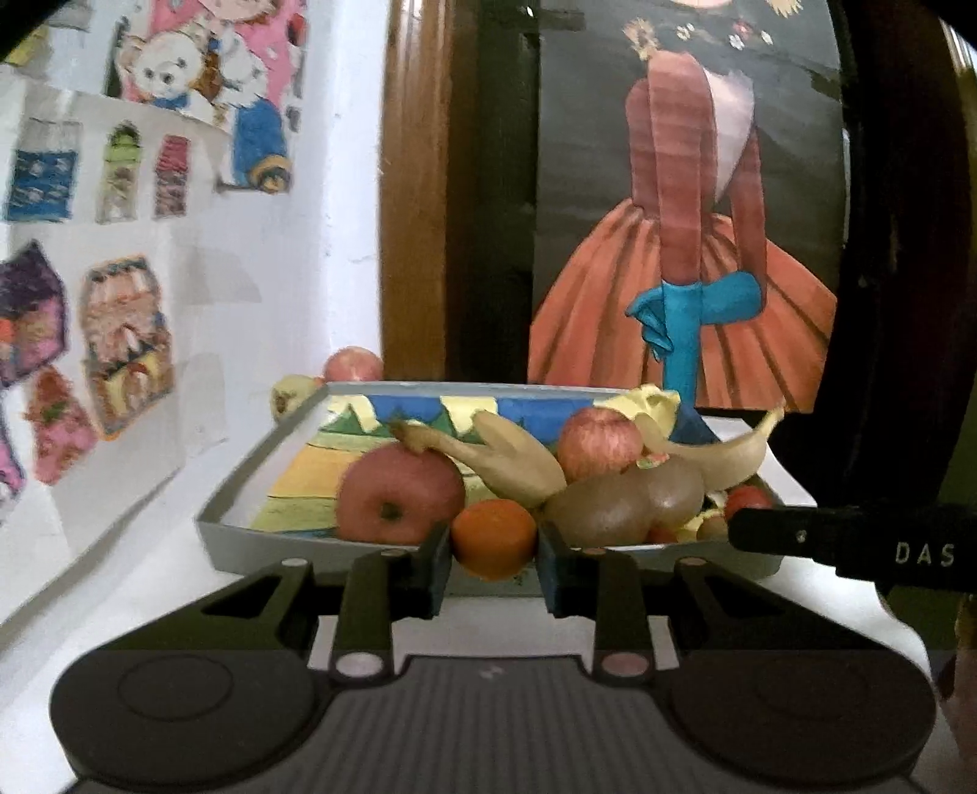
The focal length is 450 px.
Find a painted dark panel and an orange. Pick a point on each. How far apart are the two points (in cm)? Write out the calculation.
Painted dark panel: pixel (684, 202), depth ≈ 63.0 cm
Orange: pixel (493, 535), depth ≈ 14.1 cm
Gap in the image plane ≈ 50.8 cm
Depth gap = 63.0 − 14.1 = 48.9 cm
Straight-line distance = √(gap in the image plane² + depth gap²) = √(50.8² + 48.9²) = 70.5 cm
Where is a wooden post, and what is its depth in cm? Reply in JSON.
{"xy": [416, 184], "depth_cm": 45.8}
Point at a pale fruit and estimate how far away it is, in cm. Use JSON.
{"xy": [292, 394], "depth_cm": 40.0}
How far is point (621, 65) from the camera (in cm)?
54.3
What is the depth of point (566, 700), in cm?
5.1
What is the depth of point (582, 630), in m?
0.209
